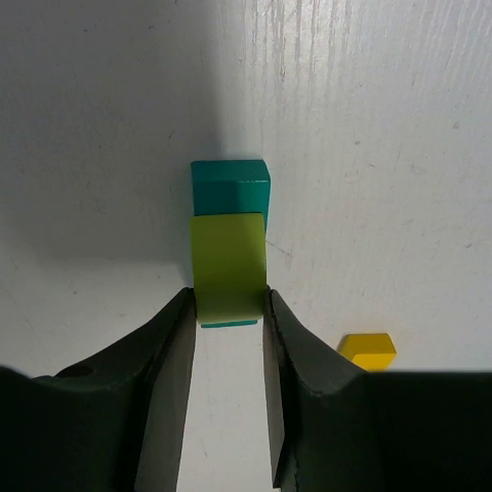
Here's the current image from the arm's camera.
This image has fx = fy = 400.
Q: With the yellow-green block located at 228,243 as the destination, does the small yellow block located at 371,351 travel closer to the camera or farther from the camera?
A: closer
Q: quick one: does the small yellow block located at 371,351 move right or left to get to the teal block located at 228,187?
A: left
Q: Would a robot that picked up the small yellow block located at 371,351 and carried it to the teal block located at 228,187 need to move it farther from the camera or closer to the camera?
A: closer
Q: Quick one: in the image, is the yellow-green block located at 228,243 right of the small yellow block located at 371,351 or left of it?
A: left
